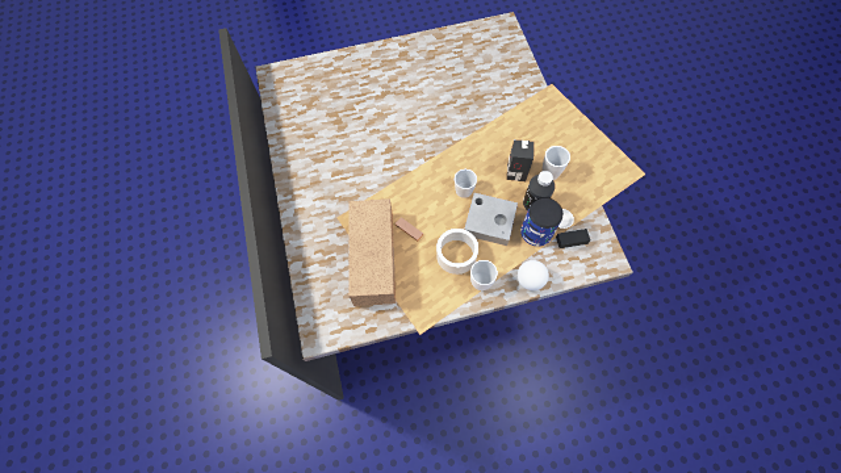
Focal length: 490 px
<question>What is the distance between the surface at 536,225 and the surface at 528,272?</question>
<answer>About 10.2 centimetres</answer>
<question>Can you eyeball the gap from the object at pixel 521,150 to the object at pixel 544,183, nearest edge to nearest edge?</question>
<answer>About 3.1 centimetres</answer>
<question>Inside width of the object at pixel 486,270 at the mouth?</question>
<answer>About 5.3 centimetres</answer>
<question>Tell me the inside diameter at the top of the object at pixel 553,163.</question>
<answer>About 5.2 centimetres</answer>
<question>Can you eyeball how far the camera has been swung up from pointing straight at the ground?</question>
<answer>About 23 deg</answer>
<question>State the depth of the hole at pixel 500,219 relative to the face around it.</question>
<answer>About 1.6 centimetres</answer>
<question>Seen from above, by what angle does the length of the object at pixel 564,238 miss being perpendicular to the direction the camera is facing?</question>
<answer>About 9 deg</answer>
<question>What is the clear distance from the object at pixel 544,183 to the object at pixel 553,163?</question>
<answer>About 3.5 centimetres</answer>
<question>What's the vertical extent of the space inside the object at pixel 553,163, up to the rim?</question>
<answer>About 7.4 centimetres</answer>
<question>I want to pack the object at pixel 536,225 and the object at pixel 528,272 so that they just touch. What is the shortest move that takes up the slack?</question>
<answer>About 4.9 centimetres</answer>
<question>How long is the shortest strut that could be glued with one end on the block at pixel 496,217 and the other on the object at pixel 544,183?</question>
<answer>About 2.2 centimetres</answer>
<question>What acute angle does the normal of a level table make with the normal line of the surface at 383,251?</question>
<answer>About 0 deg</answer>
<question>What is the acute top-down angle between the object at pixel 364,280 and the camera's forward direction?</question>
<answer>About 1 deg</answer>
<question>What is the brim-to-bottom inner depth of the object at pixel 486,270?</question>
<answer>About 5.9 centimetres</answer>
